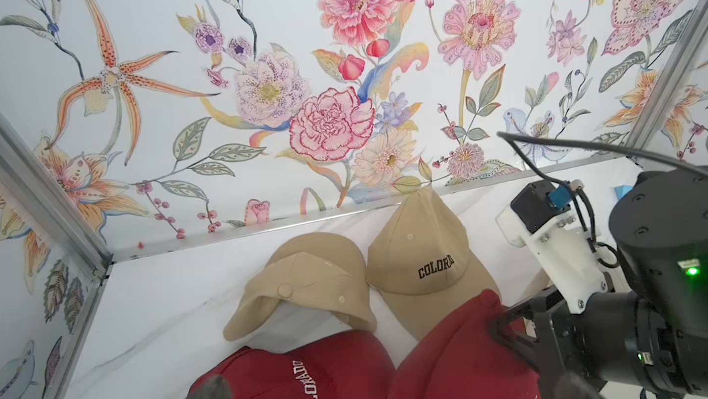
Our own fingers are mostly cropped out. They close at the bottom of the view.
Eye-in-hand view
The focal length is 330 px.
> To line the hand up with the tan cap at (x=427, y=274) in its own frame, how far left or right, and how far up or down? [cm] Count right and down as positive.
(+5, +22)
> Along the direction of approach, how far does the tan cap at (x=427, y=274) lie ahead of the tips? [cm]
34
